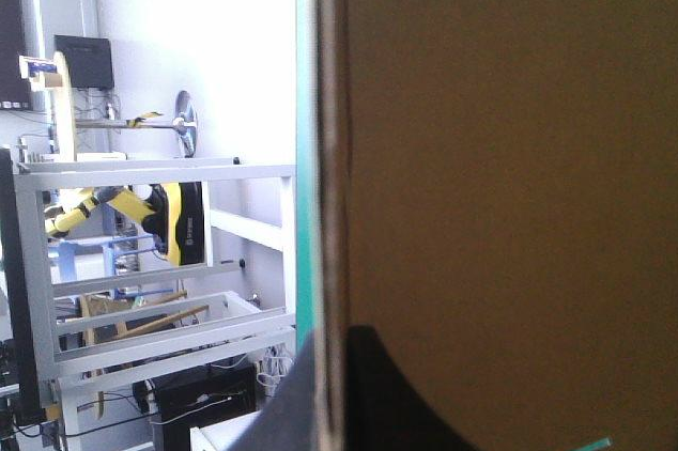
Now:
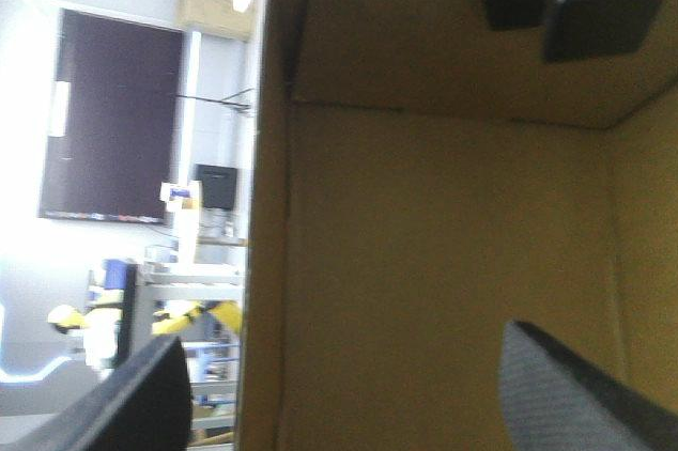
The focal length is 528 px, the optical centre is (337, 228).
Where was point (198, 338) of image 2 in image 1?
[99, 232]
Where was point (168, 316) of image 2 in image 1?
[61, 211]
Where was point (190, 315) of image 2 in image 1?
[86, 208]
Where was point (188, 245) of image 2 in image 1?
[66, 131]
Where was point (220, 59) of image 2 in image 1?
out of view
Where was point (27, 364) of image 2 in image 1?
out of view
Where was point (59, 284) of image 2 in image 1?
out of view
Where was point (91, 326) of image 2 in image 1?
out of view
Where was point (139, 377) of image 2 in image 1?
on the gripper
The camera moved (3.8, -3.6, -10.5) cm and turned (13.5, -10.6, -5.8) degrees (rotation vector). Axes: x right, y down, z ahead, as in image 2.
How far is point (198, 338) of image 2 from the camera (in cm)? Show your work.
In image 1: (99, 232)
Lens distortion: small
Without the rotation = (99, 232) rotated by (-13.5, 10.6, 5.8) degrees = (199, 336)
Disparity in y = 336 - 338 = -2 px, too small to triangulate
Estimated depth ~ 431.1 cm
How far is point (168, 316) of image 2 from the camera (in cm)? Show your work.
In image 1: (61, 211)
Lens distortion: small
Without the rotation = (61, 211) rotated by (-13.5, 10.6, 5.8) degrees = (170, 312)
Disparity in y = 312 - 316 = -4 px, too small to triangulate
Estimated depth ~ 293.6 cm
